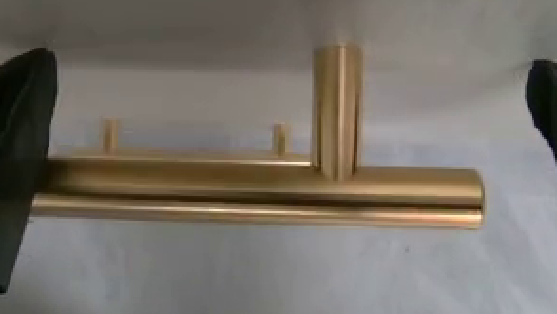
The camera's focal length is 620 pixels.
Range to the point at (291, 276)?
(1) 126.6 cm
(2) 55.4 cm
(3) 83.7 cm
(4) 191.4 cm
2
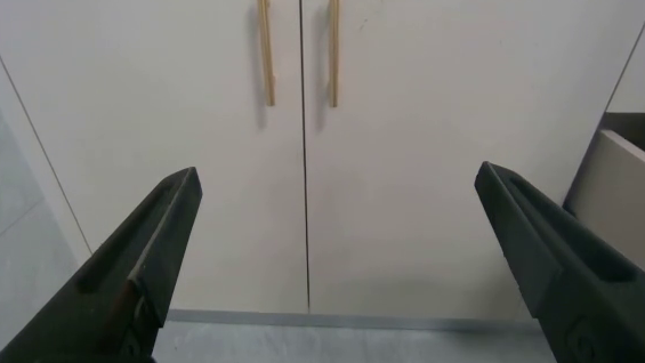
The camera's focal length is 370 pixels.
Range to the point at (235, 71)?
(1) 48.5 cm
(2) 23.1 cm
1
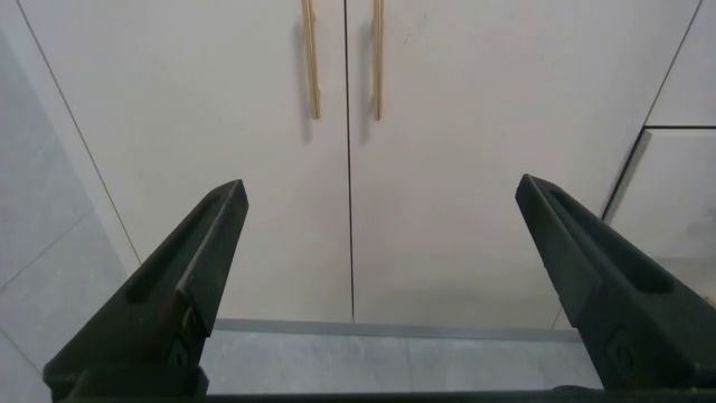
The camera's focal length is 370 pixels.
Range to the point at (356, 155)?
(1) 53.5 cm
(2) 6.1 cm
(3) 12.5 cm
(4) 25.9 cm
1
